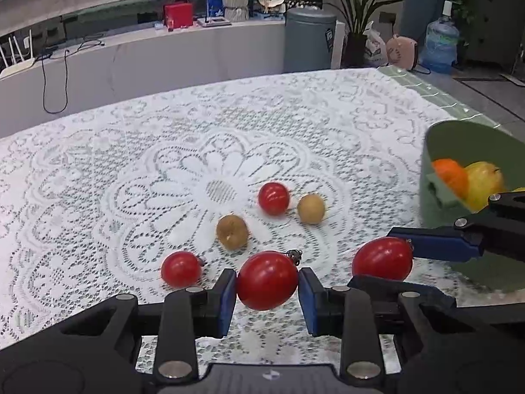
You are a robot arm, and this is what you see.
> Looking from the camera, where would a wedge on the small red fruit located at (274, 196) stop it from drifting sideways into the red cherry tomato located at (387, 257), right or left?
right
> On a slide of this picture viewed from its reverse side, which way from the red cherry tomato located at (387, 257) is the small red fruit located at (274, 196), right or left?
right
> In a selfie-style mirrored version of this photo, is the green bowl located at (464, 142) on the left side?
yes
> If the only one of the red cherry tomato located at (387, 257) and the small red fruit located at (274, 196) left unmoved is the one nearest the lens, is the red cherry tomato located at (387, 257) left unmoved?
yes
